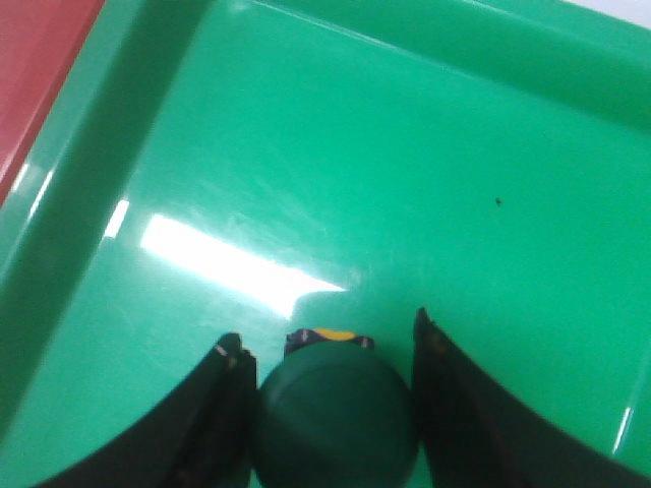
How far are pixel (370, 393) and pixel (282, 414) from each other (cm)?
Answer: Measured in 3D, the distance from pixel (370, 393) to pixel (282, 414) is 2.3 cm.
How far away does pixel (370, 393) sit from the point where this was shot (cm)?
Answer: Along the camera's viewing axis, pixel (370, 393) is 9.8 cm out.
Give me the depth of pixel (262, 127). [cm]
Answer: The camera depth at pixel (262, 127) is 21.4 cm.
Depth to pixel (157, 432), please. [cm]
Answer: The range from the camera to pixel (157, 432) is 7.1 cm.
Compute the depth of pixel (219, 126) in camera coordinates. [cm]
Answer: Looking through the camera, pixel (219, 126) is about 21.4 cm away.
